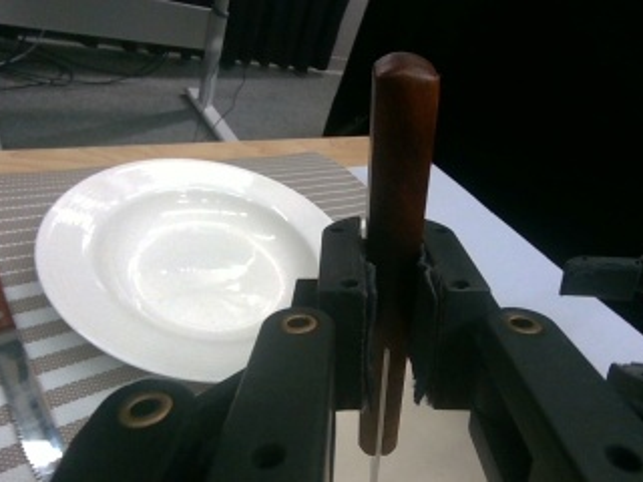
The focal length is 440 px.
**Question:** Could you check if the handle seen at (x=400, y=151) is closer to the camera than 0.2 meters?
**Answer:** Yes.

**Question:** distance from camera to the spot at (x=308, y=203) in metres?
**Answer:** 0.385 meters.

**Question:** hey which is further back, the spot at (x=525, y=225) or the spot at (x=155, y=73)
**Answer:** The spot at (x=155, y=73).

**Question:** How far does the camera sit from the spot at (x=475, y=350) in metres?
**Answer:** 0.076 meters.

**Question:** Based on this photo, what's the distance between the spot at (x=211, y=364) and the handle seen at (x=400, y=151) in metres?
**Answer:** 0.199 meters.

